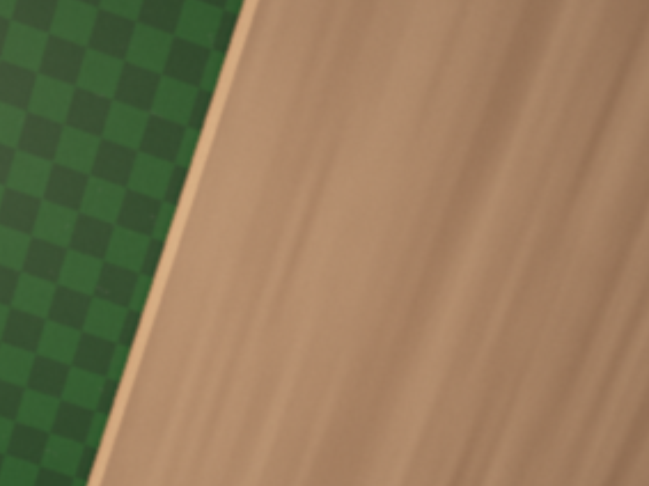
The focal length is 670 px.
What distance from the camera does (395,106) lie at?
0.333 ft

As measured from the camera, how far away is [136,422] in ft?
0.32

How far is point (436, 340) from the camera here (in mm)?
102

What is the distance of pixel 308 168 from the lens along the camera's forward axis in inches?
3.94

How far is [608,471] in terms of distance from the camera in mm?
105

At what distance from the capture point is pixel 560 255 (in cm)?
10.4
